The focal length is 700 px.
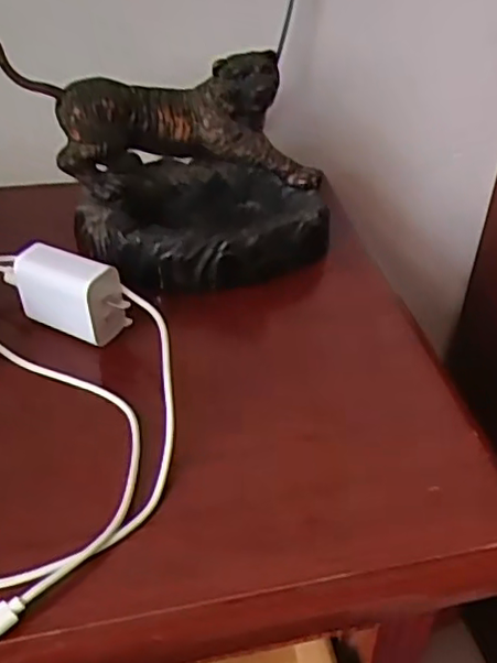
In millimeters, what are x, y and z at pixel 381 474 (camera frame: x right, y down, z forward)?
(67, 72, 347)

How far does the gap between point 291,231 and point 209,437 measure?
170 mm

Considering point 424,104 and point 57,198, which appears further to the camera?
point 424,104

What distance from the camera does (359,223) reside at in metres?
0.733

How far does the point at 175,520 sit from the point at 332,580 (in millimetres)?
78

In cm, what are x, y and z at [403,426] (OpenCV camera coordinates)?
(8.4, 5.1, 37.3)

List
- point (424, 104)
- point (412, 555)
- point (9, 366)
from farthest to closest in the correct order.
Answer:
point (424, 104)
point (9, 366)
point (412, 555)

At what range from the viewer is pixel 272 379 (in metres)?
0.397

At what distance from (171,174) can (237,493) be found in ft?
0.884

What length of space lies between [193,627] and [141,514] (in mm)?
59

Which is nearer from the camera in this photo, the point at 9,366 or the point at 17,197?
the point at 9,366

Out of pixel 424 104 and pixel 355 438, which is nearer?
pixel 355 438

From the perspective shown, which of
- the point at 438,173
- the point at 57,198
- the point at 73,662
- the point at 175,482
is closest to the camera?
the point at 73,662

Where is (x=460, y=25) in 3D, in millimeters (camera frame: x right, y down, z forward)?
(219, -315, 730)

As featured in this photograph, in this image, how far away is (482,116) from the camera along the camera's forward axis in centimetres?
93.0

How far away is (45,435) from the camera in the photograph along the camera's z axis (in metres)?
0.376

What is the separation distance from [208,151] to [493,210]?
0.356 m

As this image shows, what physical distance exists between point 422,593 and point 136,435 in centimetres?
16.2

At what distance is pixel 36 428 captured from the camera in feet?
1.244

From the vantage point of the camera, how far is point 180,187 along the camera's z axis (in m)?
0.520

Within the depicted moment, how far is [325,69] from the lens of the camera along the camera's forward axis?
2.323 ft

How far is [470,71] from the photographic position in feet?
2.721

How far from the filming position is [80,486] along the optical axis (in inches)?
13.66
